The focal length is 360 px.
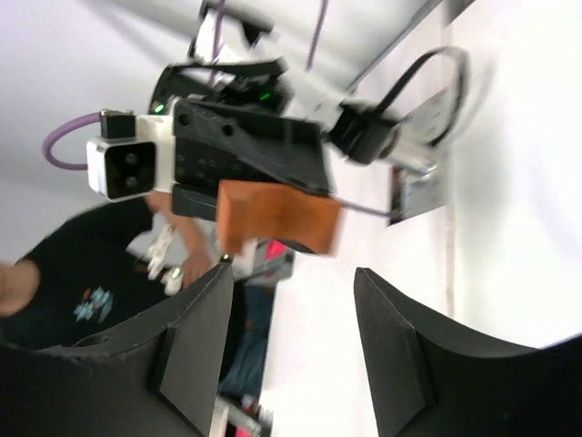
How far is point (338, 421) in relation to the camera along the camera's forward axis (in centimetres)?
59.1

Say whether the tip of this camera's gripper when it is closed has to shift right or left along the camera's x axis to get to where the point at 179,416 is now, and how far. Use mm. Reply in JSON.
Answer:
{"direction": "left", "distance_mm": 25}

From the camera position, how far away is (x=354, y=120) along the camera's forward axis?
1.591 ft

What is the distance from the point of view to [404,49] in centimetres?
71.7

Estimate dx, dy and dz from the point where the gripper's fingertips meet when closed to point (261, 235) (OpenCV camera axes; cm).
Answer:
(-1.8, -1.5, 5.5)

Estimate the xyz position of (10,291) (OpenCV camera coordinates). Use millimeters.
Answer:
(-711, 170, 875)

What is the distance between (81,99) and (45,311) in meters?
0.713

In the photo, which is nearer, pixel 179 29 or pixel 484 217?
pixel 484 217

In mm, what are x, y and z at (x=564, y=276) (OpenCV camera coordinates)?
(258, 52, 343)

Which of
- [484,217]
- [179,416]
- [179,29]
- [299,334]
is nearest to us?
[179,416]

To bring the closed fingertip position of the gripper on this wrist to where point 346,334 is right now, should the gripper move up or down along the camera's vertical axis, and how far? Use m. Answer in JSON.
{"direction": "down", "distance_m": 0.178}

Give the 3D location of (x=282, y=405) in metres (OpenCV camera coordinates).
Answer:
(-0.034, 0.405, 0.790)

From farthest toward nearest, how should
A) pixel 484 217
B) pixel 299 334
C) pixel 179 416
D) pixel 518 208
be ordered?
pixel 299 334 > pixel 484 217 > pixel 518 208 > pixel 179 416

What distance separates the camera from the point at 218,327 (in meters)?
0.122

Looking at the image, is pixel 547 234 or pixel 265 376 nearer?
pixel 547 234

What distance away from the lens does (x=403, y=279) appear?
54.2cm

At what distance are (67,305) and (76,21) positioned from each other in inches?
28.93

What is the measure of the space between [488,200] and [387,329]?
16.38 inches

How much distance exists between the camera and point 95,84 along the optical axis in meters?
1.117

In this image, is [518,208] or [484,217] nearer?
[518,208]

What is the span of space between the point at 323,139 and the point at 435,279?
0.326 meters

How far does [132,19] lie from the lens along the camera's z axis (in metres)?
0.876

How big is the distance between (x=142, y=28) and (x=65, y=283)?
2.278 ft

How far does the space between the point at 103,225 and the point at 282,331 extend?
607mm

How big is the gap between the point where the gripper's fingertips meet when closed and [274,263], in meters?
0.883

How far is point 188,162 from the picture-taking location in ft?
0.850

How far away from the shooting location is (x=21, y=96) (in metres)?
1.226
